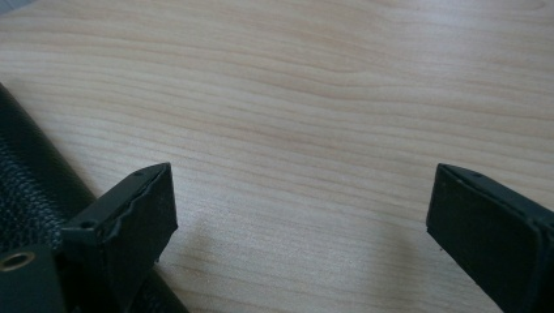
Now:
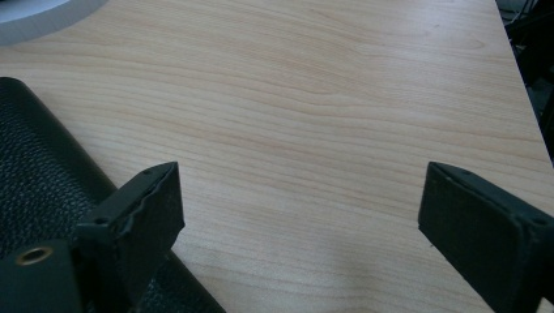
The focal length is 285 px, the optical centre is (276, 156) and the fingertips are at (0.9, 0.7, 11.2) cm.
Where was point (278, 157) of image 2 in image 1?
[294, 153]
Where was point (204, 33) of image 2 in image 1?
[202, 1]
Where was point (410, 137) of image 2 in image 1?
[457, 125]
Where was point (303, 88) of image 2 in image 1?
[322, 65]
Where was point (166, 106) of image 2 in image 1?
[158, 92]
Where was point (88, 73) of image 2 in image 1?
[66, 54]
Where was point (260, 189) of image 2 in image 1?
[272, 194]
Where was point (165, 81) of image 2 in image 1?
[156, 61]
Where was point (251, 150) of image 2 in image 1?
[261, 145]
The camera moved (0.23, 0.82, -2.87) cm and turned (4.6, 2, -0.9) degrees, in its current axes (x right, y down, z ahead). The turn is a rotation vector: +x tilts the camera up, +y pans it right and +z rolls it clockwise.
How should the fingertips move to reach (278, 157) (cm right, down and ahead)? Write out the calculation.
Match in image 1: (294, 153)
Lens distortion: small
Corrected for the turn = (294, 153) rotated by (-4.6, -2, 0.9) degrees = (284, 176)
Parallax in y = 176 - 157 = 19 px
Pixels from centre = 176 - 156 = 20 px
Depth = (focal length × move down - pixels from centre × move ahead) / parallax = (285 × 0.82 - 20 × (-2.87)) / 19 = (233.7 - (-57.4)) / 19 = 291.1 / 19 = 15.3 cm
Right of the camera = (x - centre x) × depth / focal length = (278 - 276) × 15.3 / 285 = 0.1 cm
Down from the camera = (y - centre y) × depth / focal length = (157 - 156) × 15.3 / 285 = 0.1 cm
From the fingertips = (right, down, depth) - fingertips = (0.1, 0.1, 15.3) - (0.9, 0.7, 11.2) = (-0.8, -0.6, 4.1) cm
Would closing now pinch that exact spot? no
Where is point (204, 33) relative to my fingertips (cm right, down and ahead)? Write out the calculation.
Match in image 1: (202, 1)
Lens distortion: small
Corrected for the turn = (202, 1) rotated by (-4.6, -2, 0.9) degrees = (197, 27)
Parallax in x = 197 - 204 = -7 px, too small to triangulate
Depth by eye ≈ 21.3 cm
Right of the camera = (x - centre x) × depth / focal length = (204 - 276) × 21.3 / 285 = -5.4 cm
Down from the camera = (y - centre y) × depth / focal length = (33 - 156) × 21.3 / 285 = -9.2 cm
From the fingertips = (right, down, depth) - fingertips = (-5.4, -9.2, 21.3) - (0.9, 0.7, 11.2) = (-6.3, -9.9, 10.1) cm
Would closing now pinch that exact spot? no
